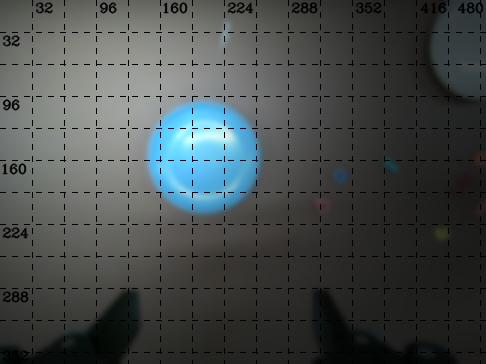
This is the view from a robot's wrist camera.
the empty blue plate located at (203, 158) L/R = left
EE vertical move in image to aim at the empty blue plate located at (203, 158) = up
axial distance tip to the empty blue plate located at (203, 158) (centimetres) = 38.5
